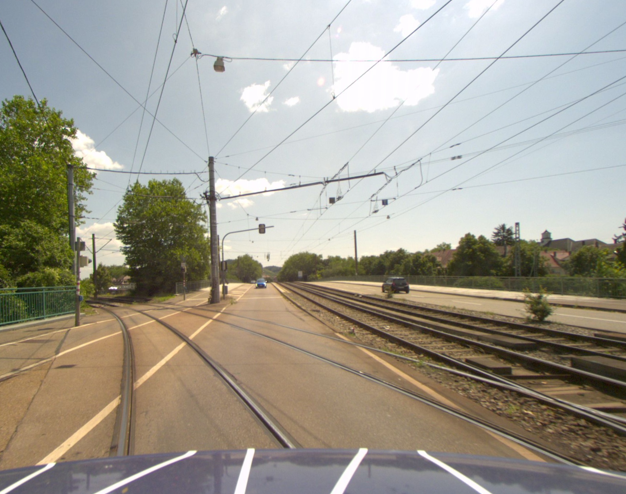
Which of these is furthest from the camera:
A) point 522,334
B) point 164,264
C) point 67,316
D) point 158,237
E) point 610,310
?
point 158,237

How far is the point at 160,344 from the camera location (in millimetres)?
8221

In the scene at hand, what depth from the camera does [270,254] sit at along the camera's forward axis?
75.4m

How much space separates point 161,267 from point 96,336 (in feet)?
89.8

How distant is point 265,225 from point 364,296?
962 centimetres

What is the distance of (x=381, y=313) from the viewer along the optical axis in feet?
52.0

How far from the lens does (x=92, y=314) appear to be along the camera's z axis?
53.8ft

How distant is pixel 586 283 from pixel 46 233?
3260 centimetres

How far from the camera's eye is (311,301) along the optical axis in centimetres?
2355

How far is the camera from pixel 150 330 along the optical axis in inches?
426

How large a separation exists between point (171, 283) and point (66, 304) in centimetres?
2273

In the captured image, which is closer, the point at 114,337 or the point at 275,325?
the point at 114,337

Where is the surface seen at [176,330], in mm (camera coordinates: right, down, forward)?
(-4836, 2883, 10737)

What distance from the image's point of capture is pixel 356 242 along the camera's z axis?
77625mm

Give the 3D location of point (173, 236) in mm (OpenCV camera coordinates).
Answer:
(-18670, -1500, 41586)

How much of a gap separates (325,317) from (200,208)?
1195 inches

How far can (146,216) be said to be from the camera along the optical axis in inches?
1384

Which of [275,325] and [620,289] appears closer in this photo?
[275,325]

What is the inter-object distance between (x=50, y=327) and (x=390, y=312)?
14.1 meters

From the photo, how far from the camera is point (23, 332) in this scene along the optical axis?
982 cm

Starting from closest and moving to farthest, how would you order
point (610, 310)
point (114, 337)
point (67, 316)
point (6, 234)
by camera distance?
point (114, 337)
point (67, 316)
point (6, 234)
point (610, 310)

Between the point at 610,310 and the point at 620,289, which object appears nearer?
the point at 610,310

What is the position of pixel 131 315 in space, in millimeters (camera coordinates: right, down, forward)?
(-9897, 3634, 16319)
